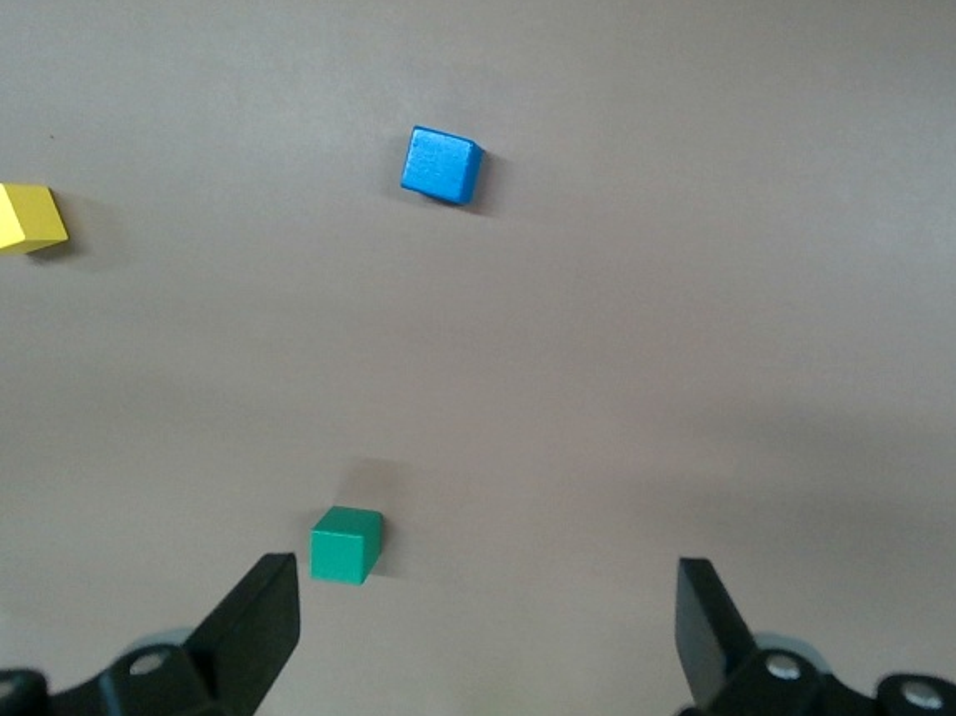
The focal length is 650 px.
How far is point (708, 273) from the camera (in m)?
0.56
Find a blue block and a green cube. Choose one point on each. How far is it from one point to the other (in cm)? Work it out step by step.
Blue block: pixel (442, 164), depth ≈ 50.4 cm
Green cube: pixel (347, 545), depth ≈ 57.0 cm
Gap across the image ≈ 33.4 cm
Depth gap = 57.0 − 50.4 = 6.6 cm
Total distance = √(gap across the image² + depth gap²) = √(33.4² + 6.6²) = 34.0 cm
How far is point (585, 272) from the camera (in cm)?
56.4
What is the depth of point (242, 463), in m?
0.62
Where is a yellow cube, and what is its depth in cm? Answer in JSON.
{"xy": [34, 217], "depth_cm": 55.7}
